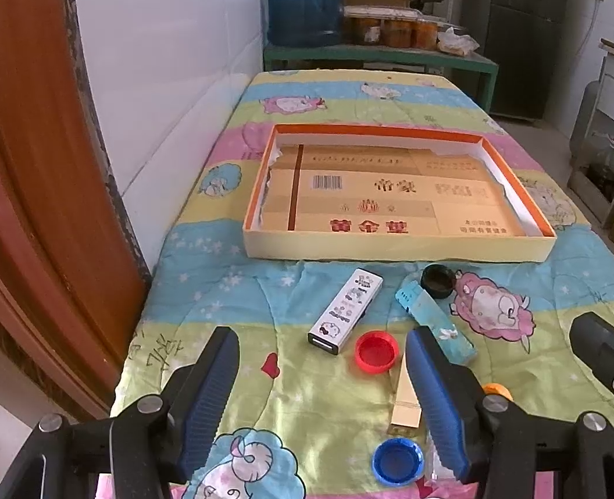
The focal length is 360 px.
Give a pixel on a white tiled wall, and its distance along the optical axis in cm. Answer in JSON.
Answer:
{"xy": [166, 9], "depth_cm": 29.4}

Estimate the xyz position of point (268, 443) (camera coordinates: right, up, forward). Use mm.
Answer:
(-25, -120, 198)

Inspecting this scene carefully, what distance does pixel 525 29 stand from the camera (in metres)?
1.559

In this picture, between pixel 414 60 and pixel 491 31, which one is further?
pixel 491 31

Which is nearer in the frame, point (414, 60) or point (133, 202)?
point (133, 202)

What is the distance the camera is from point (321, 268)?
30.4 centimetres

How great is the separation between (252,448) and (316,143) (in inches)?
15.33

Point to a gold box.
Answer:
(407,401)

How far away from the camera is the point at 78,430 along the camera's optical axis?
68mm

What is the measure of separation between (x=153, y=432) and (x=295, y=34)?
3.908ft

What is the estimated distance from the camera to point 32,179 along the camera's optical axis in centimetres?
16.2

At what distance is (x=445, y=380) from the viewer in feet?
0.280

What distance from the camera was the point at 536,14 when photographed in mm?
1473

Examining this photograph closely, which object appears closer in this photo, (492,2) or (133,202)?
(133,202)

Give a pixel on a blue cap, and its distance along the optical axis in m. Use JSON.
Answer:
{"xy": [396, 460], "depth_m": 0.183}

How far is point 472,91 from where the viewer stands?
1962 mm

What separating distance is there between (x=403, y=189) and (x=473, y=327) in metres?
0.185

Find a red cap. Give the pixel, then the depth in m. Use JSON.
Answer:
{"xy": [376, 350], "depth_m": 0.246}

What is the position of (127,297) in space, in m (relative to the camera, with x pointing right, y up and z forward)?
(-0.151, -0.041, 0.273)

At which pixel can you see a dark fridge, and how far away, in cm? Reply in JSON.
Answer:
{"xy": [519, 3], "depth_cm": 144.5}

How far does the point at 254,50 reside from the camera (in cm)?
84.4

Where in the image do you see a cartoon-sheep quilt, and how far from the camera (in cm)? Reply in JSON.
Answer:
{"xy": [329, 96], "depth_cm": 64.9}

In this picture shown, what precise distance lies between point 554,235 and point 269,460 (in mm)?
316
